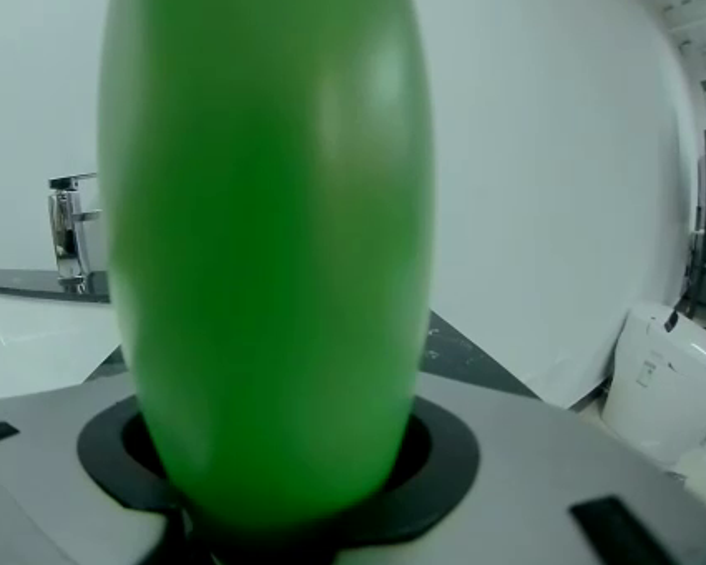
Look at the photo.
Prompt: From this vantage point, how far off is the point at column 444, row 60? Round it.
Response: 0.36m from the camera.

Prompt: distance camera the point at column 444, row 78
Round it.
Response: 0.38m from the camera.

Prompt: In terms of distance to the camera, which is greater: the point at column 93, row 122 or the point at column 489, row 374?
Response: The more distant is the point at column 93, row 122.

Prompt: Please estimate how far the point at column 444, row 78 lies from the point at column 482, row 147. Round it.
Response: Around 0.15m.

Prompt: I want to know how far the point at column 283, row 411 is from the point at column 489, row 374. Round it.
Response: About 0.16m.

